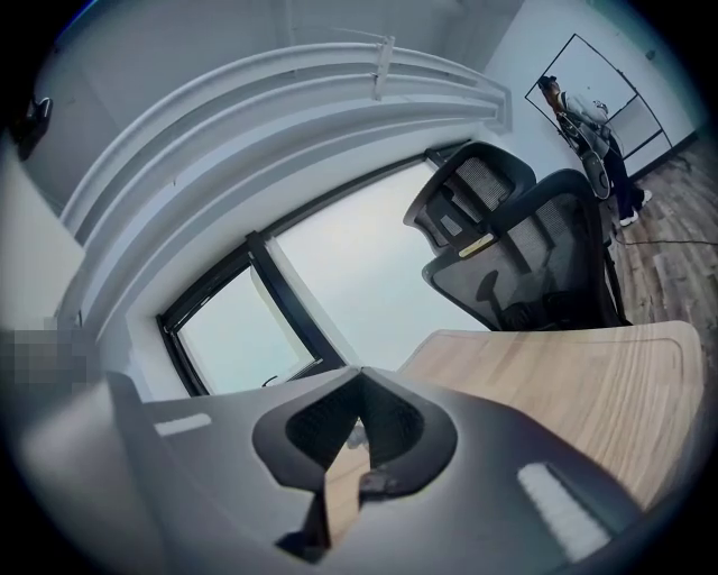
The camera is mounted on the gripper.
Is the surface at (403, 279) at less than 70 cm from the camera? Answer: No
